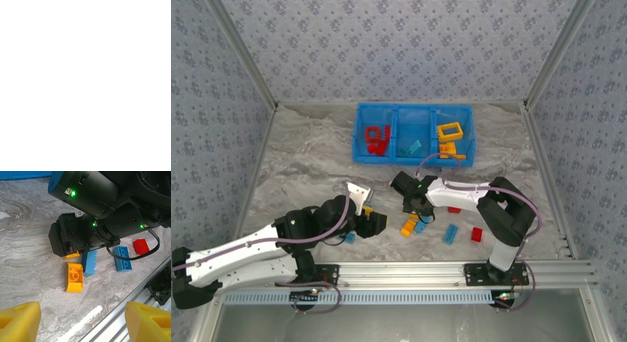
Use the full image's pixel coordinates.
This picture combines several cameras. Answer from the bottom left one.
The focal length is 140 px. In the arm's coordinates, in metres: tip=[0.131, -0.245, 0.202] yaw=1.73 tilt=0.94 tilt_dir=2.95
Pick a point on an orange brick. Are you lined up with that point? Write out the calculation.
Orange brick: at (74, 277)
Going straight down, the gripper lands at: (38, 314)
Error right in the picture ~ 0.060 m
Error up in the picture ~ 0.071 m
Picture right, in the arm's axes = (cos(yaw), sin(yaw)) = (cos(1.73), sin(1.73)) = (-0.159, 0.987)
Picture up, in the arm's axes = (-sin(yaw), cos(yaw)) = (-0.987, -0.159)
Move = error right * picture right + error up * picture up = 0.060 * (-0.159, 0.987) + 0.071 * (-0.987, -0.159) = (-0.080, 0.048) m
Target = tip + move = (0.131, -0.245) + (-0.080, 0.048) = (0.051, -0.197) m
Distance to move = sqrt((-0.080)**2 + 0.048**2) = 0.093 m
Lined up (within 0.02 m)? 0.093 >= 0.02, so no
